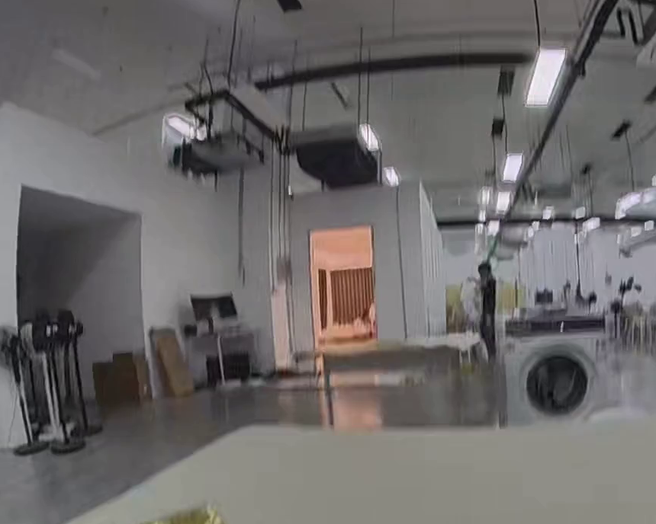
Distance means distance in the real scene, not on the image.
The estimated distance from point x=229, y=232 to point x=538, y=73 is 5.34 meters.
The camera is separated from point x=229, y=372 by 6.25 meters.
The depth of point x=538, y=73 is 4.13 meters.
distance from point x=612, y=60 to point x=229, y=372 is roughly 8.31 meters
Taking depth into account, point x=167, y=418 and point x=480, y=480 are 4.21 meters apart.
